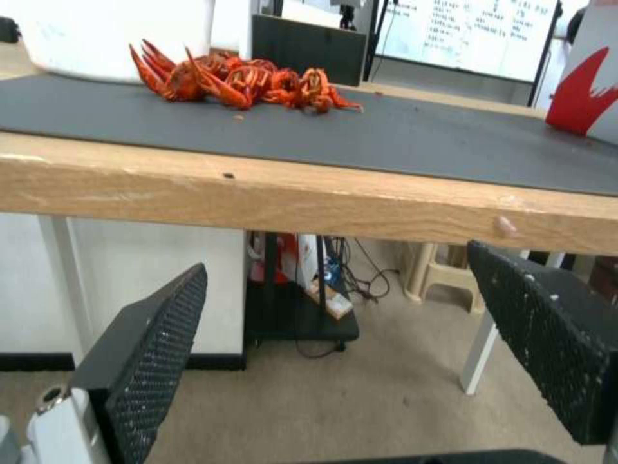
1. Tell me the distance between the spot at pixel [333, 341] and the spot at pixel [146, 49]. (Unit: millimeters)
1061
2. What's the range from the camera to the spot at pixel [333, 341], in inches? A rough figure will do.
49
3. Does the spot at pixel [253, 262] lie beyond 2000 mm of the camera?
No.
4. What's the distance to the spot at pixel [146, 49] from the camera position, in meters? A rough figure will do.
0.32
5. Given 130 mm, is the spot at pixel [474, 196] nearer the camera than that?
No.
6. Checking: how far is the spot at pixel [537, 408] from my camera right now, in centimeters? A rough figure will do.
112
